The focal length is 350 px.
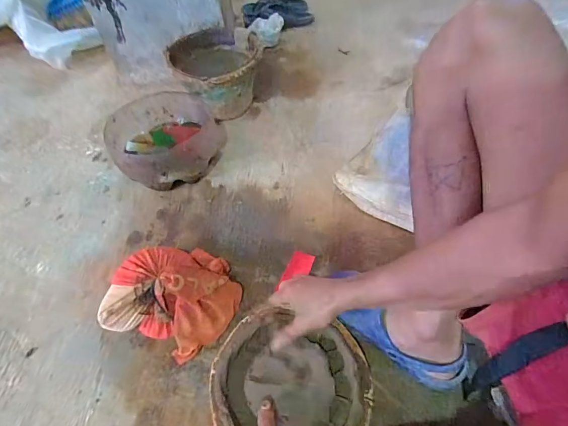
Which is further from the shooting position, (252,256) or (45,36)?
(45,36)

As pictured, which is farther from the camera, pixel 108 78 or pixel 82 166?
pixel 108 78

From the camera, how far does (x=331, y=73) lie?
1.114 m

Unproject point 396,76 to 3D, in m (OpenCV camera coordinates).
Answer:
(0.342, -0.417, 1.059)

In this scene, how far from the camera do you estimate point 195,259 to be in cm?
69.8

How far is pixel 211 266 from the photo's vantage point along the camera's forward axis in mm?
651

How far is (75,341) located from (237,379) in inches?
12.07

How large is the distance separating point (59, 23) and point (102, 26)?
412 millimetres

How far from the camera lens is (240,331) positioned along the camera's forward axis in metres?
0.554

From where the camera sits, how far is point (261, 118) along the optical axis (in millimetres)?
970

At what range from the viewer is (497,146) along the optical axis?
371 millimetres

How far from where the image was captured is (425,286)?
405mm

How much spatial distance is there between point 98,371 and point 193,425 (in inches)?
7.50

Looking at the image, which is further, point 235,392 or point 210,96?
point 210,96

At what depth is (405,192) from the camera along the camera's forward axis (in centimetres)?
74.9

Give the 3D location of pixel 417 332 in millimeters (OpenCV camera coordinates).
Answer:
(191, 172, 499)

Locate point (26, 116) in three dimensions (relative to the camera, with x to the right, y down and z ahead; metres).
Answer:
(-0.790, -0.296, 1.065)

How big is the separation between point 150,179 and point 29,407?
0.466 meters

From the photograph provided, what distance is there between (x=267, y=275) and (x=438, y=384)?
0.338m

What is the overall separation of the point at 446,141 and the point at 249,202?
1.583 feet

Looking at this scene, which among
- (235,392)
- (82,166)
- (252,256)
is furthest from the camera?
(82,166)

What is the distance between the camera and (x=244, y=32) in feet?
3.127

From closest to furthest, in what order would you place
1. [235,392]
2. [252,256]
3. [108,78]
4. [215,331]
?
1. [235,392]
2. [215,331]
3. [252,256]
4. [108,78]
